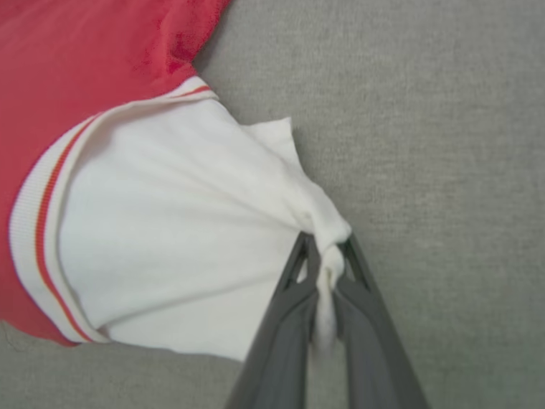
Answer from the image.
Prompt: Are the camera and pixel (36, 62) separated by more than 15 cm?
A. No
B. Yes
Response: B

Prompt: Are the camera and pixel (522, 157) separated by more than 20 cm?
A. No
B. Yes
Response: A

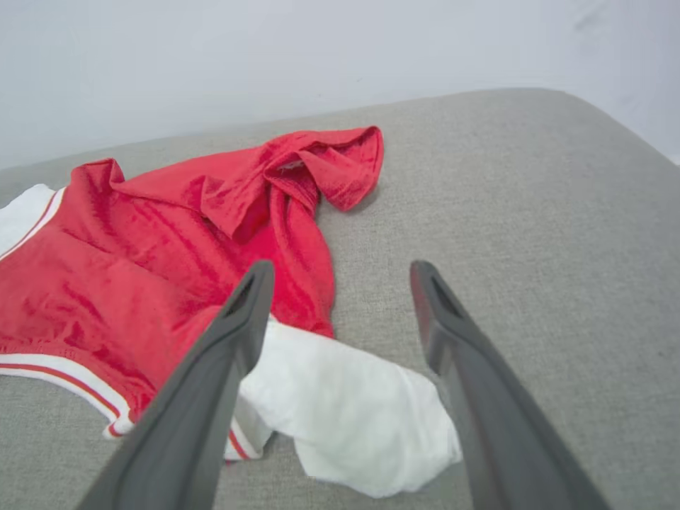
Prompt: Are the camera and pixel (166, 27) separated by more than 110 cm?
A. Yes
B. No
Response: B

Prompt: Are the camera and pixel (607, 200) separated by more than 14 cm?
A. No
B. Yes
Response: B

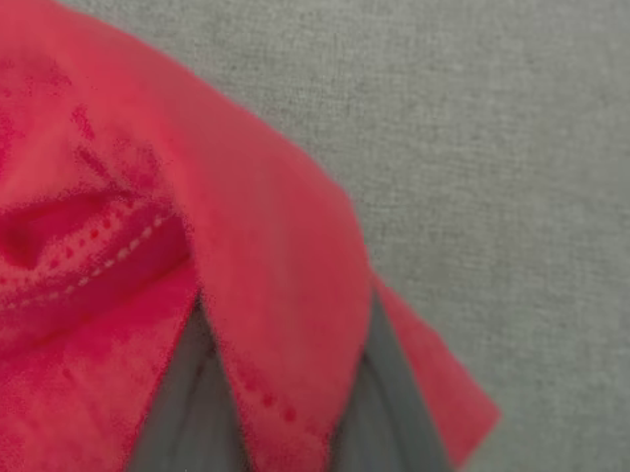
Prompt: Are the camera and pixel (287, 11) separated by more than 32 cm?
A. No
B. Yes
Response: A

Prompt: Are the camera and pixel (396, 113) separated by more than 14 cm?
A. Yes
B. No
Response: A

